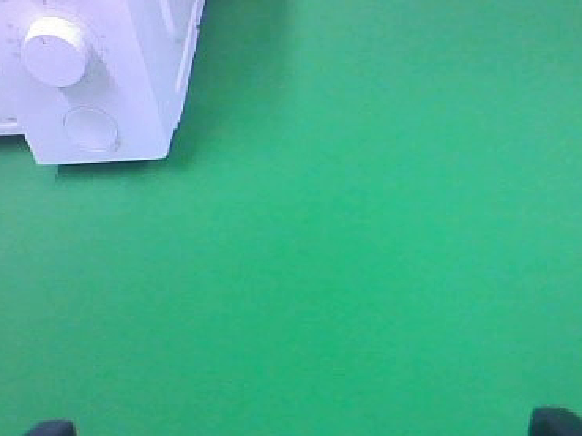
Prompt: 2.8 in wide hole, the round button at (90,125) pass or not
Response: yes

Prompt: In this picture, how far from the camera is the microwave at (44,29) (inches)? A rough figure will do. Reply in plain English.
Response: The camera is 18 in from the microwave at (44,29).

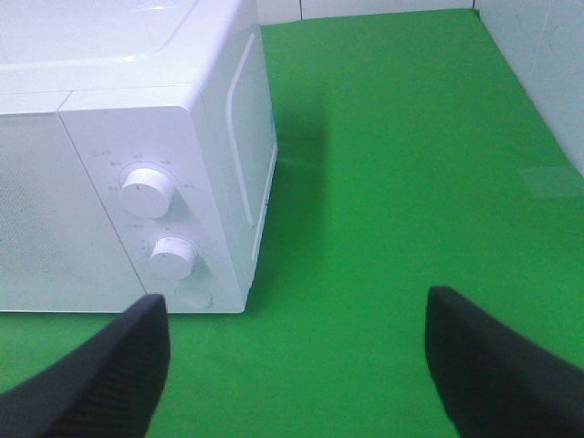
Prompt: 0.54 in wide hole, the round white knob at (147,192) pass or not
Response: no

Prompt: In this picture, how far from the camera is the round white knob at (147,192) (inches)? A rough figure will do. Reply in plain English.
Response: The camera is 13 in from the round white knob at (147,192).

